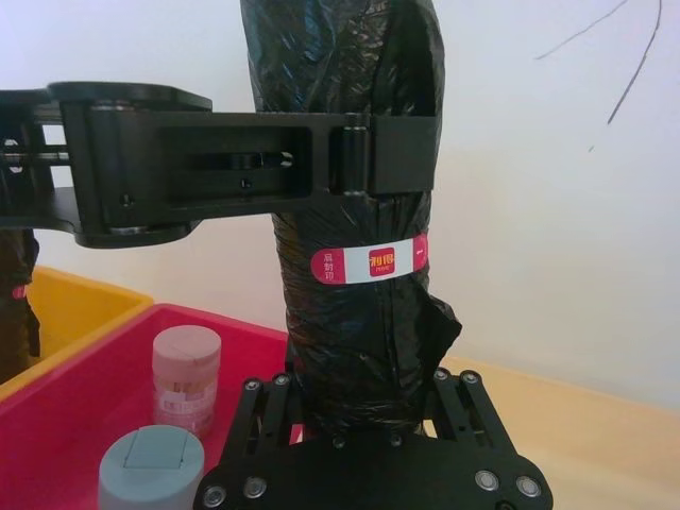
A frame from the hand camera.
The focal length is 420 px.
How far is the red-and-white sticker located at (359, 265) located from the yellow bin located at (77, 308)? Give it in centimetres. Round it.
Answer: 41 cm.
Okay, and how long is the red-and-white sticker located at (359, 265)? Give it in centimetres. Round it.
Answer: 3 cm.
